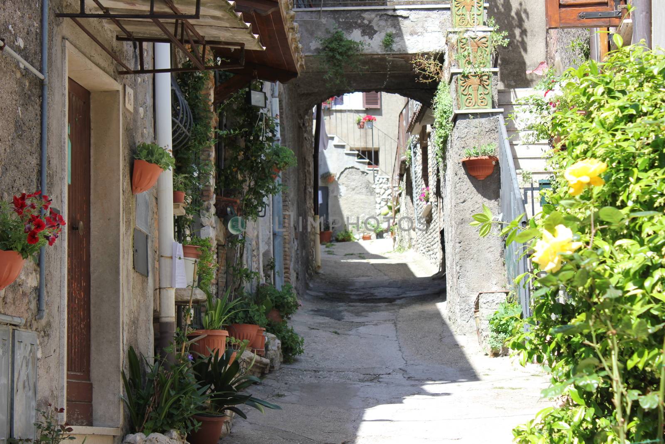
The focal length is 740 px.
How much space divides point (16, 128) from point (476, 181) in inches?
272

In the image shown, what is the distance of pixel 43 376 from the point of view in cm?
326

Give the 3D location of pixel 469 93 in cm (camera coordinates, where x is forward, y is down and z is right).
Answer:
(923, -159, 170)

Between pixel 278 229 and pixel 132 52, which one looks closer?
pixel 132 52

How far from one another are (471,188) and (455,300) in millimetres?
1417

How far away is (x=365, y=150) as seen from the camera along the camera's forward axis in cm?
2559

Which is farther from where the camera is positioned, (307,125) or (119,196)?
(307,125)

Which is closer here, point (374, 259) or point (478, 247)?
point (478, 247)

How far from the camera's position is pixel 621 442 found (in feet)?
7.41

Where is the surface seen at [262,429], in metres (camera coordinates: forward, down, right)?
(5.34, 1.49, -0.50)

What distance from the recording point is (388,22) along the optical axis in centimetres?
1005

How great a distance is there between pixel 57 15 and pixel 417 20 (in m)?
7.00

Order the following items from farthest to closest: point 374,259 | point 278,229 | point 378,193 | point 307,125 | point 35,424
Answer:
1. point 378,193
2. point 374,259
3. point 307,125
4. point 278,229
5. point 35,424

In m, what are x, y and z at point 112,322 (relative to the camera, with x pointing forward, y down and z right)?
(4.21, 0.57, -1.24)

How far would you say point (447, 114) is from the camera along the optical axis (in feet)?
31.6

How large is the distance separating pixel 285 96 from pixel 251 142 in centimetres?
318

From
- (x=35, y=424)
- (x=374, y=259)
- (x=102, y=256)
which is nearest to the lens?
(x=35, y=424)

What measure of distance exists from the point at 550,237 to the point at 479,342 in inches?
254

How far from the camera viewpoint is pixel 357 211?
2420cm

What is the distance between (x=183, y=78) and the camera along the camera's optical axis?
22.6 ft

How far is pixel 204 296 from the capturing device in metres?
5.74

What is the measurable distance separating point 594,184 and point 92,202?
295 cm

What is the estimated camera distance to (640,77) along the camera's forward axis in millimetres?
2848
